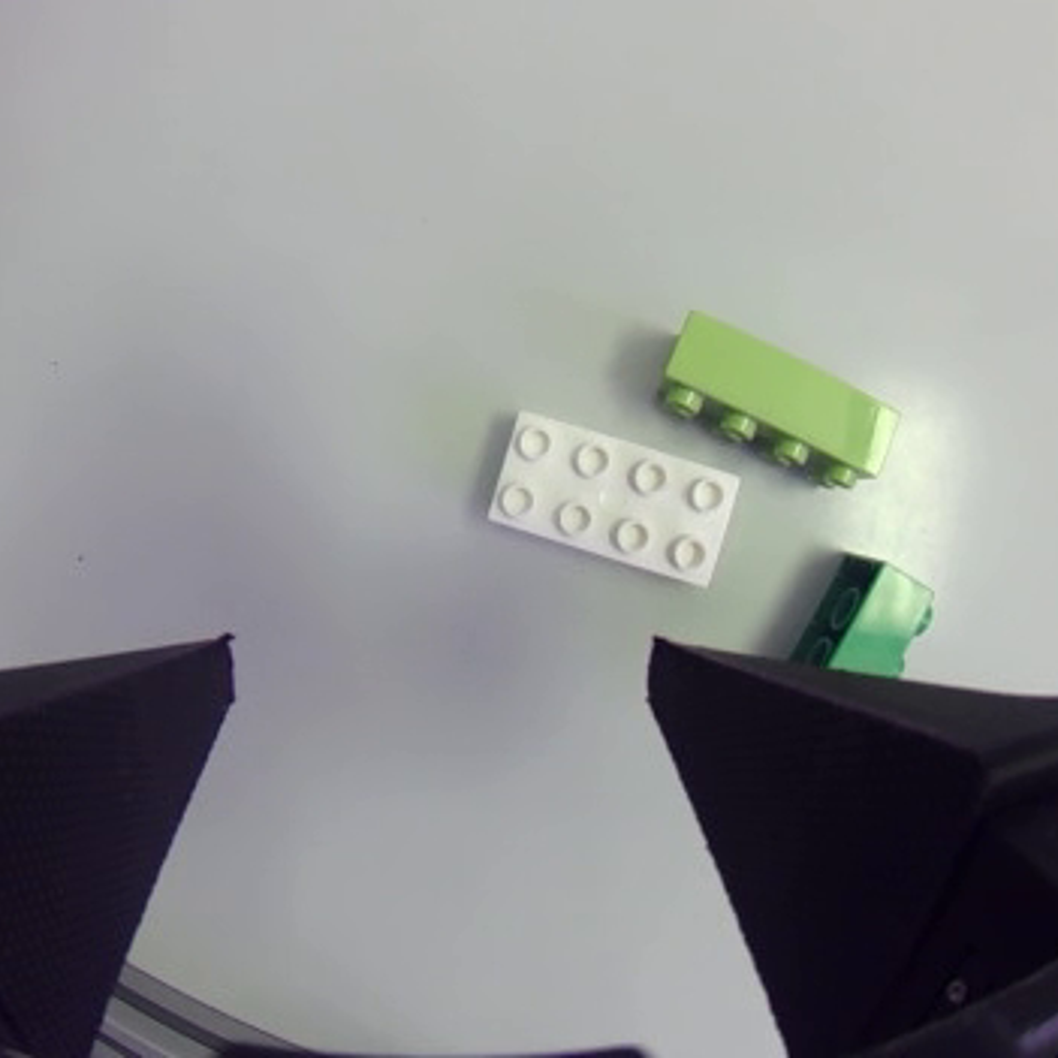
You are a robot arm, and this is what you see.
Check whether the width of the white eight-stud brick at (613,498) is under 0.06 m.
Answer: yes
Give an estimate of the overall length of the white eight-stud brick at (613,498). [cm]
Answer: 6.3 cm
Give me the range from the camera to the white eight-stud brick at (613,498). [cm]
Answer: 17.7 cm
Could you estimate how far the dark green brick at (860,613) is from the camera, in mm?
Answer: 150 mm
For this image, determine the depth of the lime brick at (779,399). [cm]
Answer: 15.7 cm
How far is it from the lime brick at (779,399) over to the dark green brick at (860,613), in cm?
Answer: 5.9 cm
